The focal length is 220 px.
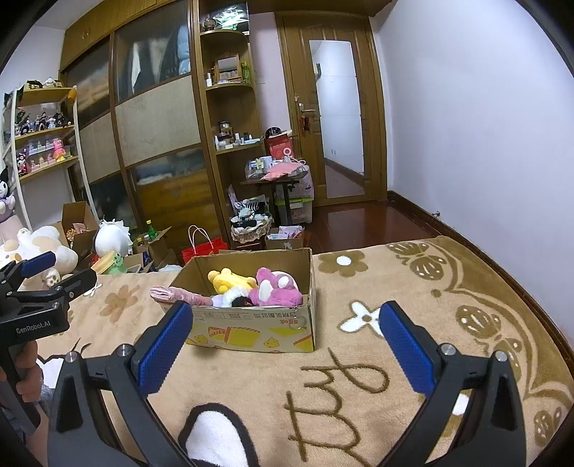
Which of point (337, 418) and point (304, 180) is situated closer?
point (337, 418)

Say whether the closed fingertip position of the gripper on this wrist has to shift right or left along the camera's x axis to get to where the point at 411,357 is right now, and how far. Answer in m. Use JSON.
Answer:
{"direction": "right", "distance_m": 0.051}

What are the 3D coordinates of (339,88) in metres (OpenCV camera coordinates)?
(0.489, -1.378, 1.647)

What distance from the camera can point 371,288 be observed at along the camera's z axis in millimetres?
417

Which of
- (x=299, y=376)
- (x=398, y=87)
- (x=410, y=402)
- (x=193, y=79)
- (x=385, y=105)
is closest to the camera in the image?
(x=410, y=402)

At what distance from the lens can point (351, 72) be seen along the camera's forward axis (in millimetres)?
1563

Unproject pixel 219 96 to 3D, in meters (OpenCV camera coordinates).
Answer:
(-0.467, -0.990, 1.260)

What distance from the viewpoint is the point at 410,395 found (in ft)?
0.68

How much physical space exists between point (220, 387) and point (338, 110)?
2122 millimetres

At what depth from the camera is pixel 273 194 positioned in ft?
5.56

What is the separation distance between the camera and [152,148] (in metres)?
1.20

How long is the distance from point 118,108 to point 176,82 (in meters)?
0.50

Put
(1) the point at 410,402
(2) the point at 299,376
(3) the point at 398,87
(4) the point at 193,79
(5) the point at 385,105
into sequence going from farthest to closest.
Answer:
(5) the point at 385,105, (3) the point at 398,87, (4) the point at 193,79, (2) the point at 299,376, (1) the point at 410,402

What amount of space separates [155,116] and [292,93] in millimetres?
1152

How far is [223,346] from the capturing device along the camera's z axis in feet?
1.10

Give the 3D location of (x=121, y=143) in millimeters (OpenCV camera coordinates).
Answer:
(-1172, -675, 1143)

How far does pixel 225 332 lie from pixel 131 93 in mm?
1671

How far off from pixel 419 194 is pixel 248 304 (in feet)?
5.92

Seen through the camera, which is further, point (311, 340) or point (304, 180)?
point (304, 180)

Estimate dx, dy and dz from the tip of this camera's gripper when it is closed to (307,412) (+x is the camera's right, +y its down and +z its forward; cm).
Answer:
(2.8, 19.3, 9.7)

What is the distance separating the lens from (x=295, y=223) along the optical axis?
1.77 metres

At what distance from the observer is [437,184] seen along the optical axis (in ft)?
4.39

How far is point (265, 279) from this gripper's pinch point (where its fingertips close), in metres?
0.22

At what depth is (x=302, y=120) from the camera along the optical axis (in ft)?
5.71

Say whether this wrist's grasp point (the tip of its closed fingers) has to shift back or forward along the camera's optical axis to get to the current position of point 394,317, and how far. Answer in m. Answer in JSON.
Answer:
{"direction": "back", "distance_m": 0.038}

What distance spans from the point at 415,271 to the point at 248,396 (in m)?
0.41
